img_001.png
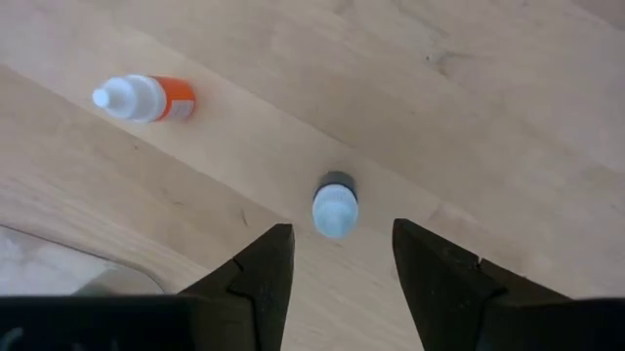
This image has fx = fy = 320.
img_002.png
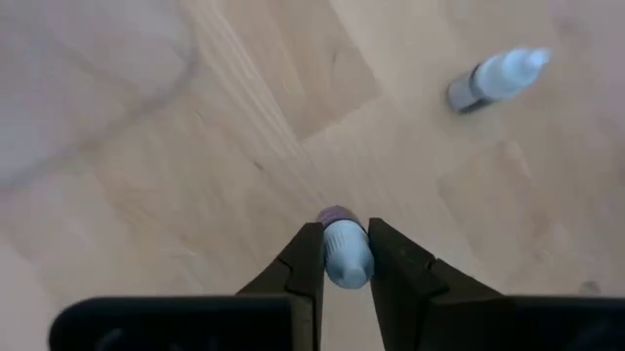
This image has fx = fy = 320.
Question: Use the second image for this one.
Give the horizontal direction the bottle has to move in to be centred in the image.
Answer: left

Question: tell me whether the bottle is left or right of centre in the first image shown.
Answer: left

